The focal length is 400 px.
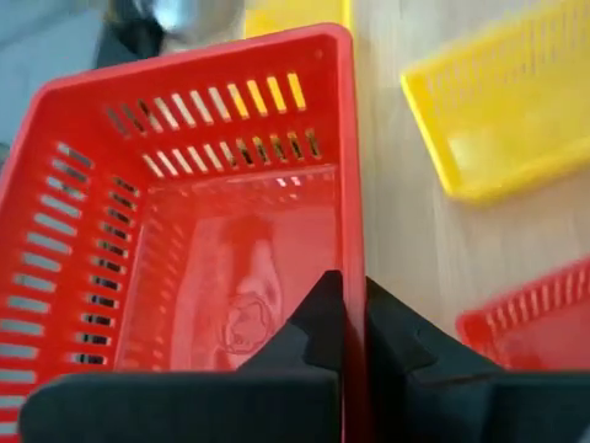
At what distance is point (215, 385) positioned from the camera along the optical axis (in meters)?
0.035

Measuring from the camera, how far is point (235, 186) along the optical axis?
0.589ft

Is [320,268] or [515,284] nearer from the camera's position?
[320,268]

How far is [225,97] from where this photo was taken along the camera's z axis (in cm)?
14.8

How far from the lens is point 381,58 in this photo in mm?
389

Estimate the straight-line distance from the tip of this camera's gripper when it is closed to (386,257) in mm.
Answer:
222

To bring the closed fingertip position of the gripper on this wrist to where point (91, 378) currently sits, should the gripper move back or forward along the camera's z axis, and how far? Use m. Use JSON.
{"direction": "back", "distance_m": 0.073}

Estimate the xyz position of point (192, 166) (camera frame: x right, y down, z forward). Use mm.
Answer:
(-45, -24, 178)

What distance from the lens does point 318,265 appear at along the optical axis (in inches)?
6.11

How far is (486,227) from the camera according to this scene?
0.293 meters

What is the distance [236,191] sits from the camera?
0.585 feet

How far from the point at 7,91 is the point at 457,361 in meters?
3.358

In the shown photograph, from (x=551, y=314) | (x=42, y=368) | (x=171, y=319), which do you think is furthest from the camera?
(x=551, y=314)

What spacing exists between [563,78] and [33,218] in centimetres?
35.8

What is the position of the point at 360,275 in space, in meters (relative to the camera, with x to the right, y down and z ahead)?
(0.015, 0.012, 0.089)

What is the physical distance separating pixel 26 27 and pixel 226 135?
3.583 meters

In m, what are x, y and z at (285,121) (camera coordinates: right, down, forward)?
(-0.003, -0.039, 0.155)

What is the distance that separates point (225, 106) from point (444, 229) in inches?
8.56

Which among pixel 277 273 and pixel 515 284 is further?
pixel 515 284

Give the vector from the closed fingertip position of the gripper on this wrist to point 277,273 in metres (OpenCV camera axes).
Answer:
(-0.021, 0.001, 0.050)

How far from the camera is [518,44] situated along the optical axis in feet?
0.943

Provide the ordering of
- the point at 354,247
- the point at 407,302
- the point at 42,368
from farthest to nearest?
1. the point at 407,302
2. the point at 42,368
3. the point at 354,247

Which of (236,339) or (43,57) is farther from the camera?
(43,57)

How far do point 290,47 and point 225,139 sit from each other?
0.161 feet

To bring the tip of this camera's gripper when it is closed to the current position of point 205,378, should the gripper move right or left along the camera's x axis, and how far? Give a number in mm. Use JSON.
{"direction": "left", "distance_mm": 22}

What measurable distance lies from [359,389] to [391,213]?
0.875 ft

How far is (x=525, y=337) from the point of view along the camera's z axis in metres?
0.257
